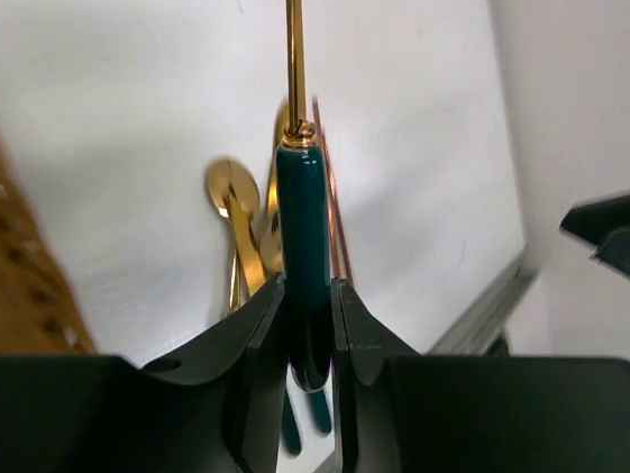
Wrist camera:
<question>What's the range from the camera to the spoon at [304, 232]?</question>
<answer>About 10.7 centimetres</answer>
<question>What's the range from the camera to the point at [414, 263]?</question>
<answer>About 46.1 centimetres</answer>
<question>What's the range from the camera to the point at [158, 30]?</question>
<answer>About 26.1 centimetres</answer>
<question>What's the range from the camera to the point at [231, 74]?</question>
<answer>About 29.9 centimetres</answer>
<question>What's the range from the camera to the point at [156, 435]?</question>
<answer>About 4.5 centimetres</answer>
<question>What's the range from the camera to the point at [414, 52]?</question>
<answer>About 47.6 centimetres</answer>
